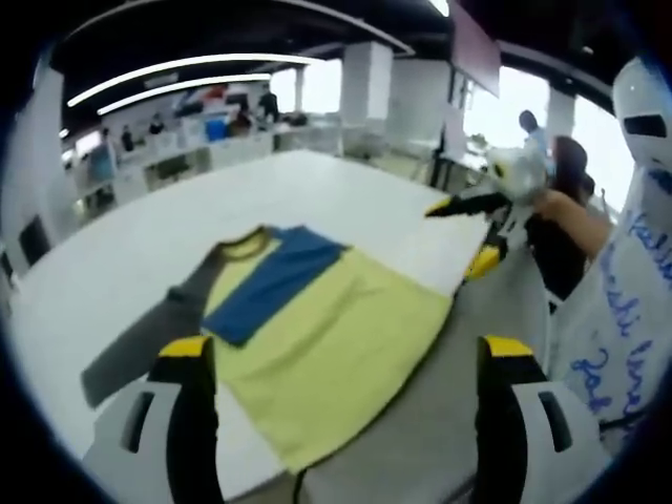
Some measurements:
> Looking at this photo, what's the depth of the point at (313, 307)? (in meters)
0.349
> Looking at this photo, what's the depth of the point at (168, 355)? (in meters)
0.070
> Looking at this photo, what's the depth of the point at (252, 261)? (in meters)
0.432
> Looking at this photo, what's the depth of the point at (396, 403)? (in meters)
0.228
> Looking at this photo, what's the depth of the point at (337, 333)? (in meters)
0.315
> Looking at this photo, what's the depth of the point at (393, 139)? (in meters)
4.519
